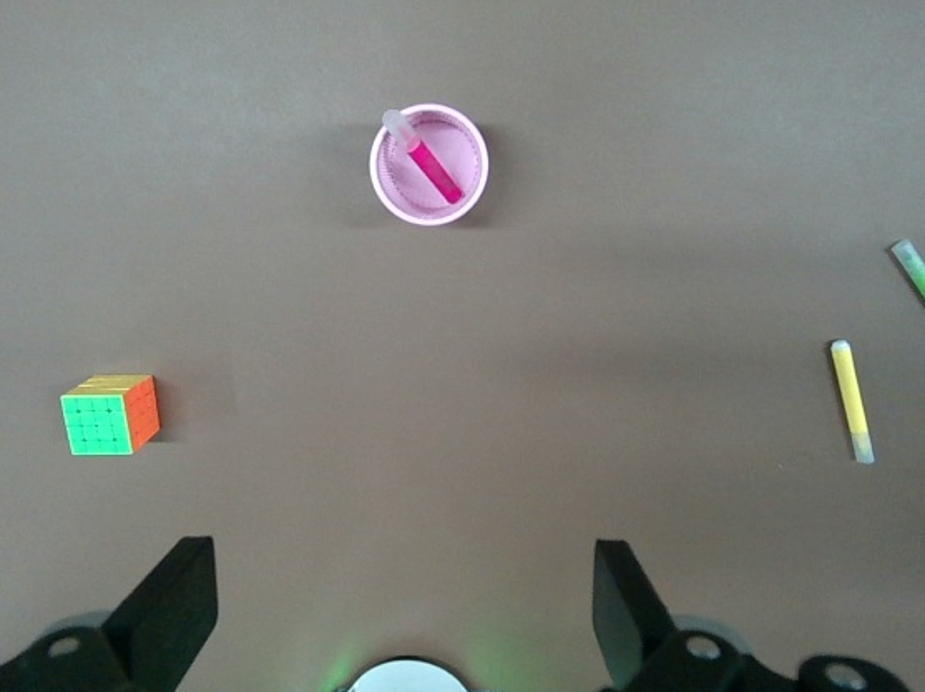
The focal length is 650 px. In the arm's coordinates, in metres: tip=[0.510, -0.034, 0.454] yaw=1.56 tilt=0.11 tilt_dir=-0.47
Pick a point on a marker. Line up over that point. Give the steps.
Marker: at (435, 171)
Spot straight below the gripper: (457, 309)
Error right in the picture ≈ -0.014 m
Error up in the picture ≈ 0.124 m
Picture right, in the arm's axes = (cos(yaw), sin(yaw)) = (cos(1.56), sin(1.56)) = (0.011, 1.000)
Picture up, in the arm's axes = (-sin(yaw), cos(yaw)) = (-1.000, 0.011)
Move = error right · picture right + error up · picture up = -0.014 · (0.011, 1.000) + 0.124 · (-1.000, 0.011) = (-0.124, -0.013) m
Goal = tip + move = (0.510, -0.034) + (-0.124, -0.013) = (0.386, -0.047) m
Length of the move = √((-0.124)² + (-0.013)²) = 0.125 m
Already lined up (within 0.02 m)? 0.125 ≥ 0.02, so no
